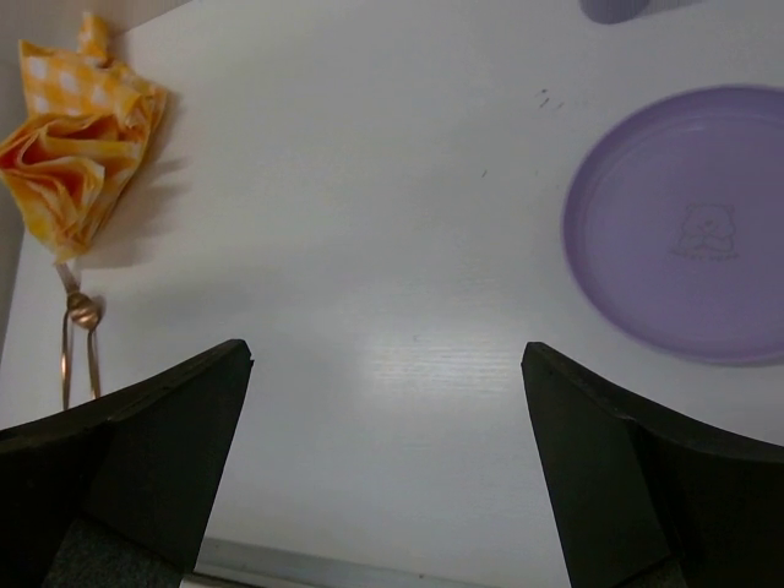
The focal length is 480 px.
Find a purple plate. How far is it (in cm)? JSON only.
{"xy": [674, 214], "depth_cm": 35.8}
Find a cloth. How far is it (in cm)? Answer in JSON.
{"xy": [69, 162], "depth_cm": 54.4}
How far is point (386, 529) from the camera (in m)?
0.411
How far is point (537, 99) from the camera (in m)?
0.422
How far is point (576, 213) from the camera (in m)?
0.379
